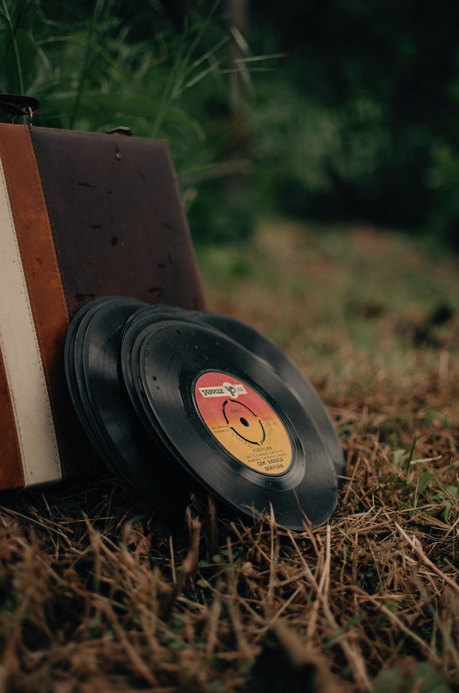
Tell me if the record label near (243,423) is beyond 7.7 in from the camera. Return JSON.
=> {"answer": true}
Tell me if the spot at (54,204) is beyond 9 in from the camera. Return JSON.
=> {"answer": true}
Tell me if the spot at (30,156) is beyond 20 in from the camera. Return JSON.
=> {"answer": false}
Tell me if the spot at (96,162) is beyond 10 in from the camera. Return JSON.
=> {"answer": true}
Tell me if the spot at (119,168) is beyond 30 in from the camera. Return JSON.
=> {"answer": false}
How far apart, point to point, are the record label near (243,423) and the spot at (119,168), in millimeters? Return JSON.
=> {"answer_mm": 194}
